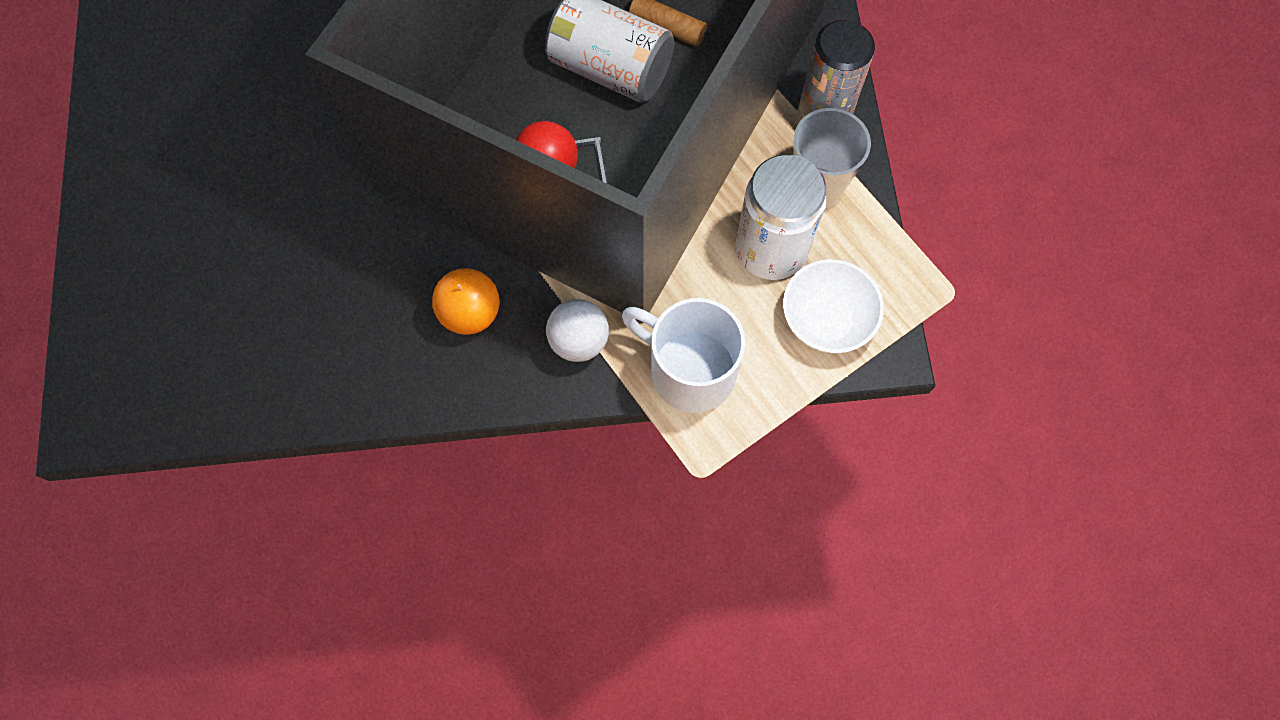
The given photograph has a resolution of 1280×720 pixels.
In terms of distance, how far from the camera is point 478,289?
92.1 centimetres

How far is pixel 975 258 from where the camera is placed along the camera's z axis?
174.1 centimetres

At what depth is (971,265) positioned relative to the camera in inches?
68.38

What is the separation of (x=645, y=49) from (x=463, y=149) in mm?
251

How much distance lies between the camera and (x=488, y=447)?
1.637m

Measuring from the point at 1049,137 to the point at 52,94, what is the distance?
5.877ft

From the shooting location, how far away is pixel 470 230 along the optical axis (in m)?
0.975

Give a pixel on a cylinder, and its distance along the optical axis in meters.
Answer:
(670, 20), 1.041 meters

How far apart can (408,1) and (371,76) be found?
0.413ft

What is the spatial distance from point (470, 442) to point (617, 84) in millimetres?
796

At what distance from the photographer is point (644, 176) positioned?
39.79 inches

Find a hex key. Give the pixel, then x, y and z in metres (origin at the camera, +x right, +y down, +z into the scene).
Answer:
(598, 154), at (-0.041, -0.203, 1.012)

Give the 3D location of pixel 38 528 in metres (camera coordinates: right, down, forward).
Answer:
(-0.938, 0.263, 1.597)

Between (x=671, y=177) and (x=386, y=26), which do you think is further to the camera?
(x=386, y=26)

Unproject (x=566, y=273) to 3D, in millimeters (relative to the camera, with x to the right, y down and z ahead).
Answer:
(-68, -80, 948)

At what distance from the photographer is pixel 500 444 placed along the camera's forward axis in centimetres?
163.8

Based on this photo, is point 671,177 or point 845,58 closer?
point 671,177

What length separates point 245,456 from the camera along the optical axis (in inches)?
36.74

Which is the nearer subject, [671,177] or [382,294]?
[671,177]
